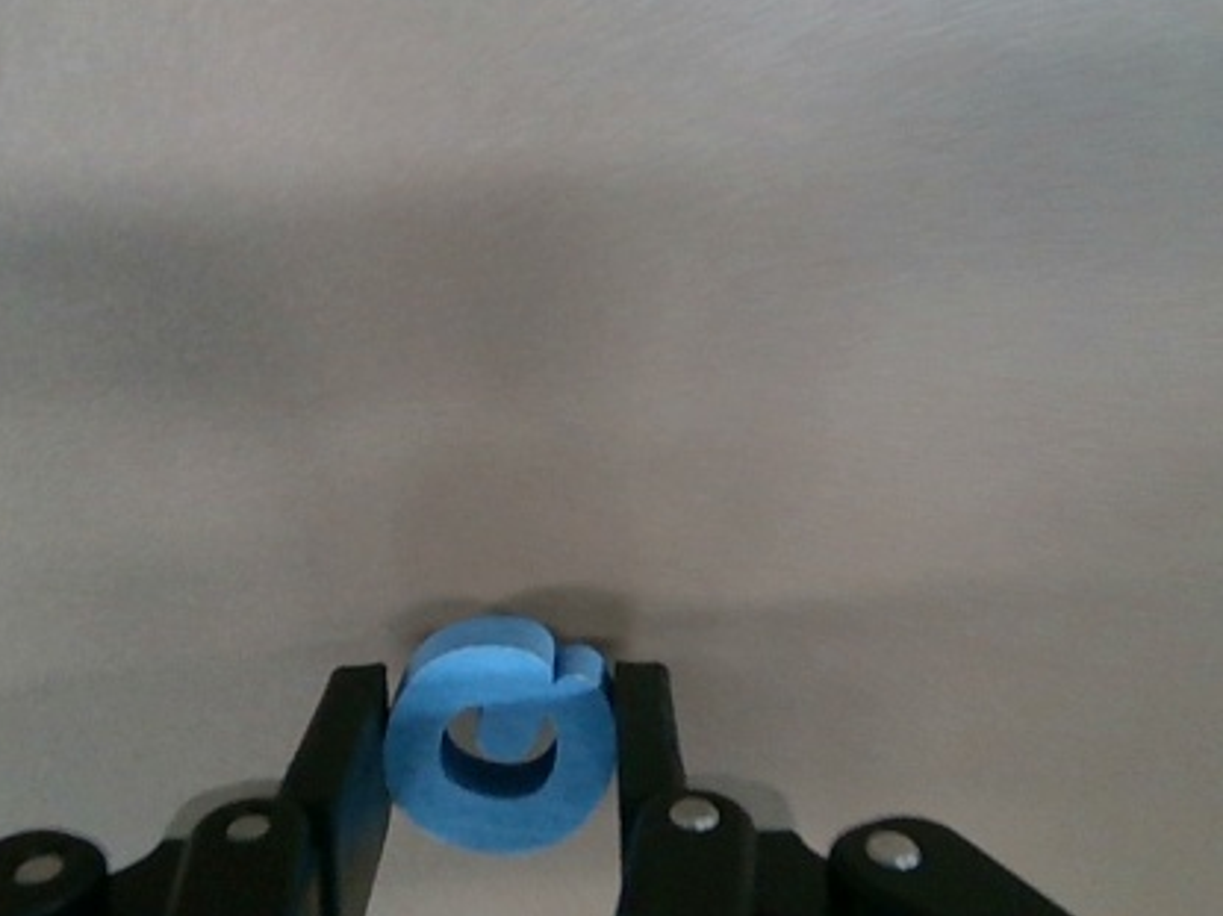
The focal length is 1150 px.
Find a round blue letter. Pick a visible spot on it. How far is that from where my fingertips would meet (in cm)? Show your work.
Where the fingertips would meet: pixel (497, 726), depth ≈ 16.4 cm
Round blue letter: pixel (490, 734), depth ≈ 15.2 cm
Ahead = object depth − fingertip depth = 15.2 − 16.4 = -1.2 cm
Right of the fingertips ≈ 0.0 cm
Down from the fingertips ≈ -0.3 cm
Total distance = √(ahead² + right² + down²) = √((-1.2)² + 0.0² + (-0.3)²) = 1.2 cm
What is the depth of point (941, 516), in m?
0.162
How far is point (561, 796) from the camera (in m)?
0.150
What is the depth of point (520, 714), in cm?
15.0
